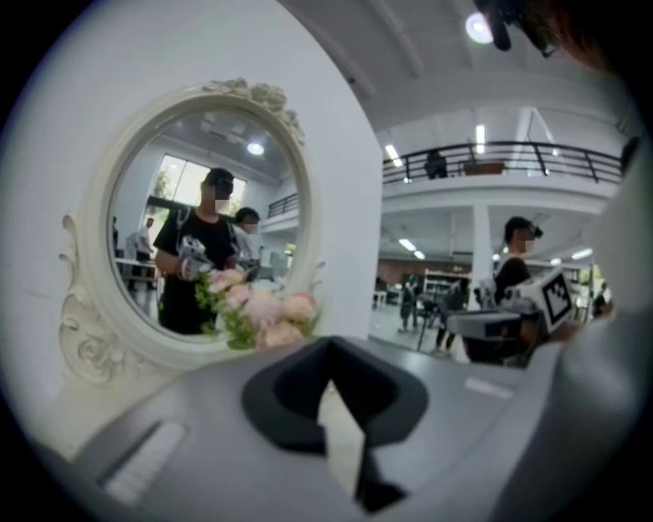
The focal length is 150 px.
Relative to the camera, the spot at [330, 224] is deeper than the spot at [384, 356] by 17 inches.
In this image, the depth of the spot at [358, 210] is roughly 26 inches.
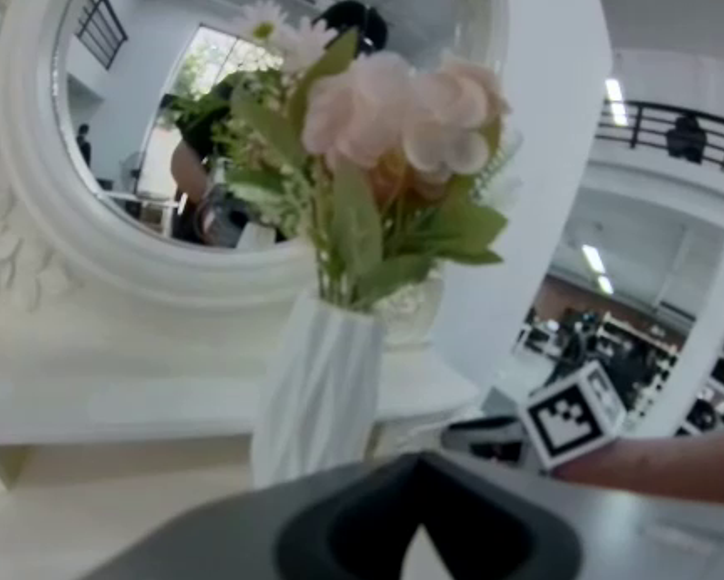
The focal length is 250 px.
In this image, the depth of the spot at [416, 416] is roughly 10 inches.
